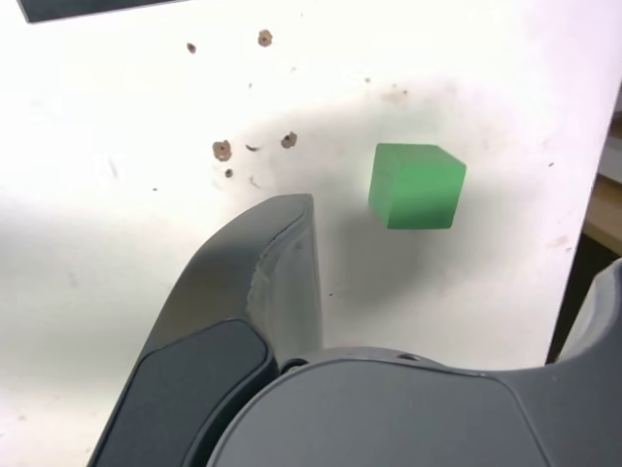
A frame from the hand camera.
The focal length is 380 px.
I'm about to grab the green cube near x=418, y=179. How wide is it? Give it in mm. Answer in JSON.
Answer: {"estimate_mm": 53}
Depth to the green cube near x=418, y=179, please. Give it in mm. Answer in JSON.
Answer: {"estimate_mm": 204}
